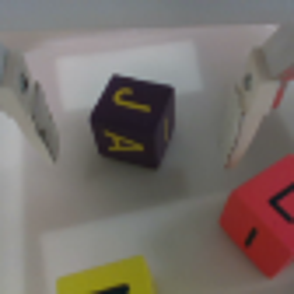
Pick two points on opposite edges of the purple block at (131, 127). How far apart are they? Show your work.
Real size ≈ 4.2 cm
Edges: (125, 159), (141, 80)
Size in pixels = √((141 - 125)² + (159 - 80)²) = 81 px
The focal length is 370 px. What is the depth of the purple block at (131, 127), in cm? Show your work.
Distance from the camera = focal length × real size / size in pixels = 370 × 4.2 / 81 = 19.2 cm
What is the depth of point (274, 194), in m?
0.159
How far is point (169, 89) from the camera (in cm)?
18.6
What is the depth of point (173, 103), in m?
0.193
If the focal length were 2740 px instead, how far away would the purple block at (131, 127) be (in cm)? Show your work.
Distance from the camera = focal length × real size / size in pixels = 2740 × 4.2 / 81 = 142.1 cm
